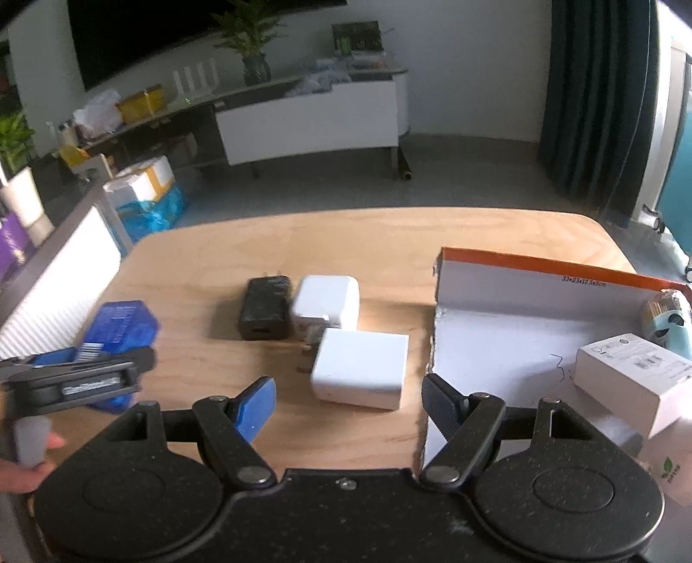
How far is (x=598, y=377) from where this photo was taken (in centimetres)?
14.0

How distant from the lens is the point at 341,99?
866mm

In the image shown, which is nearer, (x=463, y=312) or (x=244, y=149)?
(x=463, y=312)

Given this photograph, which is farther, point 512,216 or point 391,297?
point 512,216

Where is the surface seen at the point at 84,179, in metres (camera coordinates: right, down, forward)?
(-0.564, -0.264, 0.473)

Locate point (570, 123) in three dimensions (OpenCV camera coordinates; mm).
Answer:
(854, -692, 874)

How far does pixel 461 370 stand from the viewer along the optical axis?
186 mm

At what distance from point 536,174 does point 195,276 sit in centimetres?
138.1

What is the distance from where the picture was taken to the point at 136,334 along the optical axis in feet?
0.668

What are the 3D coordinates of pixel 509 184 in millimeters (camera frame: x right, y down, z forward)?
(624, -463, 1083)

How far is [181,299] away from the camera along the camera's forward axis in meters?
0.260

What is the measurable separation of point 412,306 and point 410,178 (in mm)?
1053

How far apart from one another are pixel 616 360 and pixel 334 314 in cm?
17.3

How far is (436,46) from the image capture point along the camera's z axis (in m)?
0.997

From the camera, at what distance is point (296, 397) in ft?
0.617

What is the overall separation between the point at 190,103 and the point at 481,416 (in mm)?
1364

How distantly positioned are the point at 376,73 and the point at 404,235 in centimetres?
89.6

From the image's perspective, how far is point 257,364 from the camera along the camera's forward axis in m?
0.207

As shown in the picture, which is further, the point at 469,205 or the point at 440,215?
the point at 469,205

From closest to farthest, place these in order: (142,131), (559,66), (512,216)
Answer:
1. (512,216)
2. (559,66)
3. (142,131)

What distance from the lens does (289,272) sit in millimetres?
268

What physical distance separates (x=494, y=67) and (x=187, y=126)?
4.496 ft

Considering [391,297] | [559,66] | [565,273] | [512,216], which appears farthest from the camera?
[559,66]
